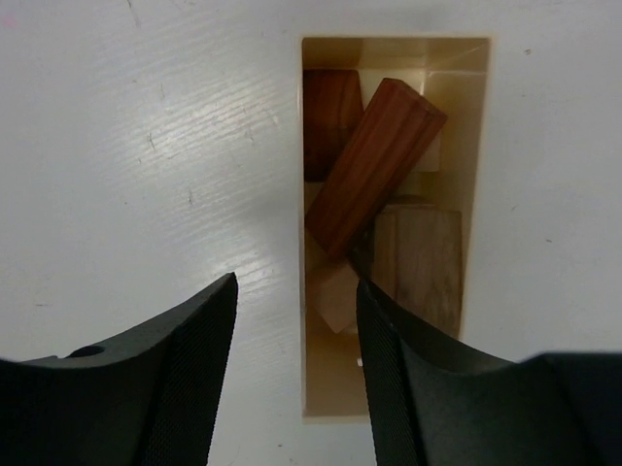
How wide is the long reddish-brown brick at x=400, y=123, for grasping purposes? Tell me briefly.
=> That'd be about 30 millimetres.
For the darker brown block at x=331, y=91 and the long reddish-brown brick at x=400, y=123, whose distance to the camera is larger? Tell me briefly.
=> The darker brown block, I'd say.
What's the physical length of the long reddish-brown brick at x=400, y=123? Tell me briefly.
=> It's about 85 millimetres long.
